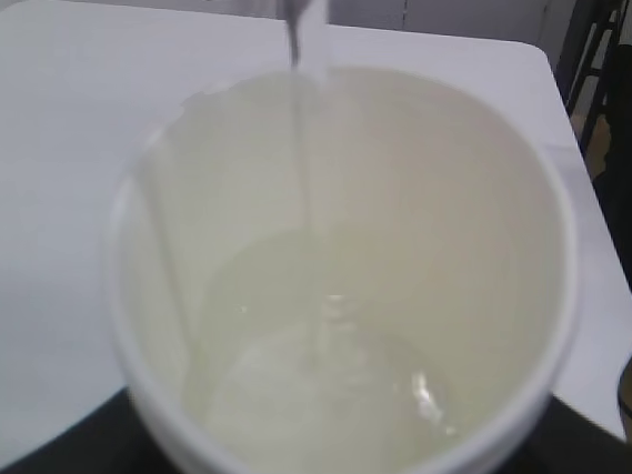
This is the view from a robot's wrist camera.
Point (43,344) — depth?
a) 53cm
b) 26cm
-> b) 26cm
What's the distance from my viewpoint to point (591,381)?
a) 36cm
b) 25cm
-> b) 25cm
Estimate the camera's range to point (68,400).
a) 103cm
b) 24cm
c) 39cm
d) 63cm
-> b) 24cm
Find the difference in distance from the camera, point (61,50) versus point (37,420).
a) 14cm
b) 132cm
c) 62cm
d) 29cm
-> d) 29cm
